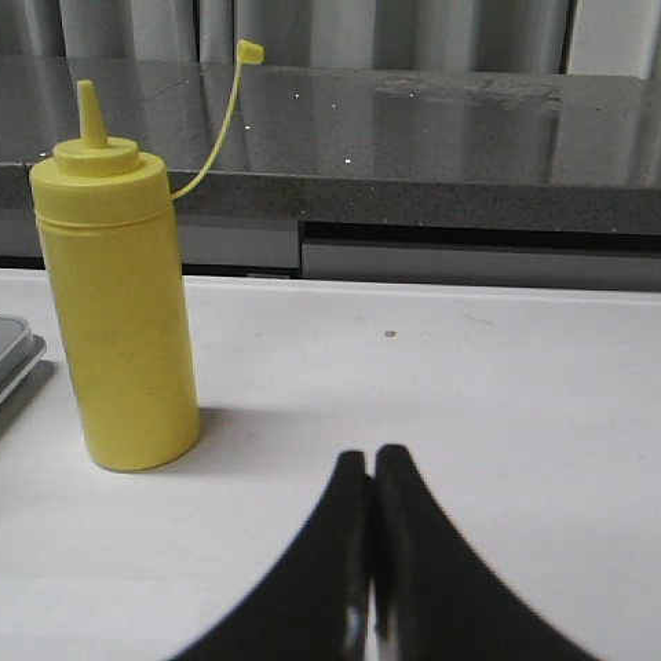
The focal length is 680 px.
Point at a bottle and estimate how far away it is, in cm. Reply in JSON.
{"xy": [102, 198], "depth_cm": 30.1}
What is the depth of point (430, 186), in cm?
54.8
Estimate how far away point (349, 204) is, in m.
0.56
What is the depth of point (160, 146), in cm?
62.3
